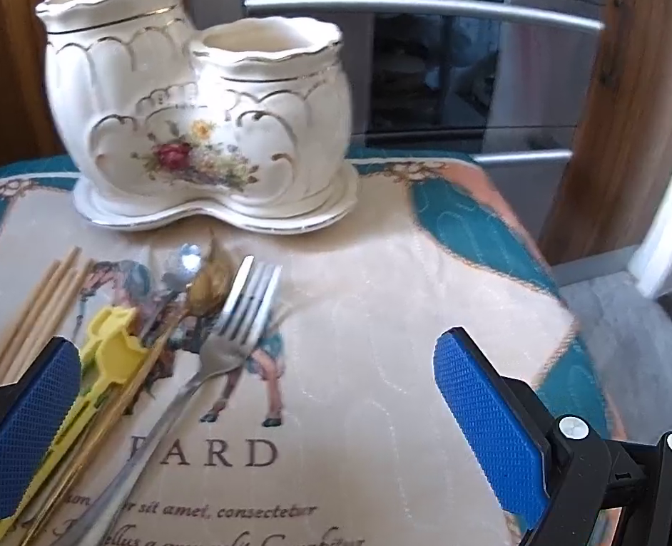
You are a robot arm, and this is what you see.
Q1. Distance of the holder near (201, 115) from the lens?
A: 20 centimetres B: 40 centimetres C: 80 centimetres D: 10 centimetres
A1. A

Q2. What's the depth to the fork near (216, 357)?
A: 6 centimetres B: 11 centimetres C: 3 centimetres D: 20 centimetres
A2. D

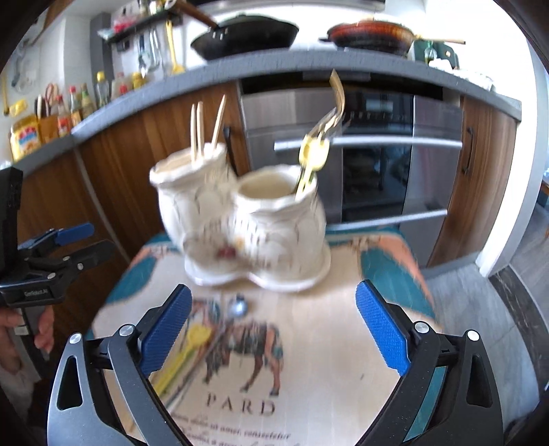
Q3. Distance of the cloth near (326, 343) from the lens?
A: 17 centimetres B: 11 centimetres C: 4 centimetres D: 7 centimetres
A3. A

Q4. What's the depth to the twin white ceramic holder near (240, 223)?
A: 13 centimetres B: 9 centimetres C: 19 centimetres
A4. C

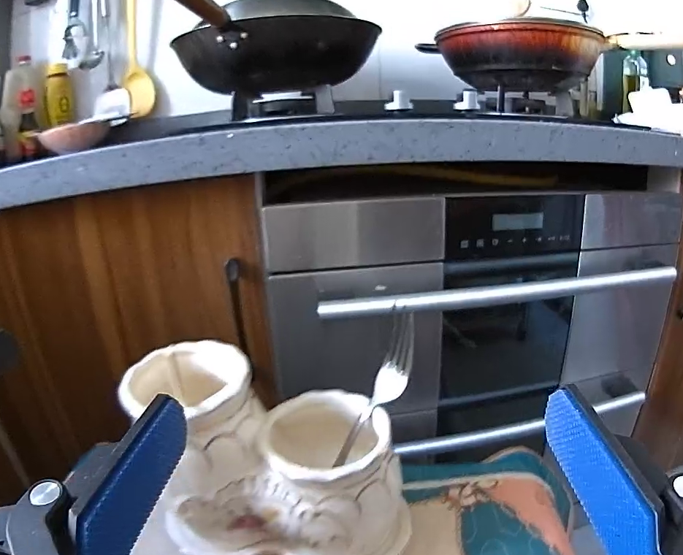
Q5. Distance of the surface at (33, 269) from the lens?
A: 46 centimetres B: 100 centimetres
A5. A

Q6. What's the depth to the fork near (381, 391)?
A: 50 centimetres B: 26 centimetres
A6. B

